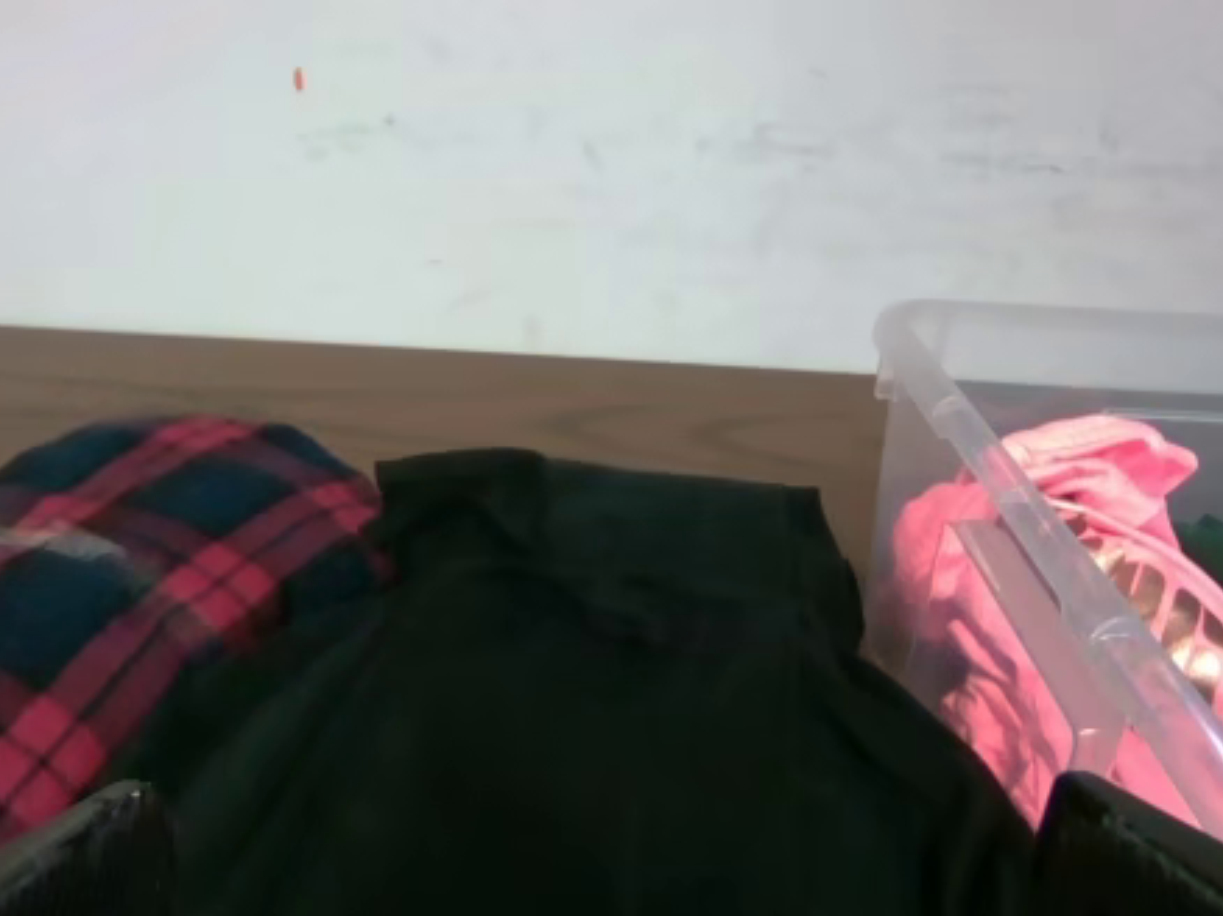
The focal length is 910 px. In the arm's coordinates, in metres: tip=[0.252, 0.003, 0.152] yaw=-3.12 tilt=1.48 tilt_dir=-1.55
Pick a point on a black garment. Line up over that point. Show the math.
Black garment: at (557, 730)
Where the gripper would land: below the image
Gap right in the image ≈ -0.001 m
Gap up in the image ≈ 0.133 m
Image right, in the arm's axes = (cos(yaw), sin(yaw)) = (cos(-3.12), sin(-3.12)) = (-1.000, -0.022)
Image up, in the arm's axes = (-sin(yaw), cos(yaw)) = (0.022, -1.000)
Move = gap right * image right + gap up * image up = -0.001 * (-1.000, -0.022) + 0.133 * (0.022, -1.000) = (0.004, -0.133) m
Goal = tip + move = (0.252, 0.003) + (0.004, -0.133) = (0.256, -0.130) m
Distance to move = sqrt(0.004^2 + (-0.133)^2) = 0.133 m
Lined up already (within 0.02 m)? 0.133 >= 0.02, so no
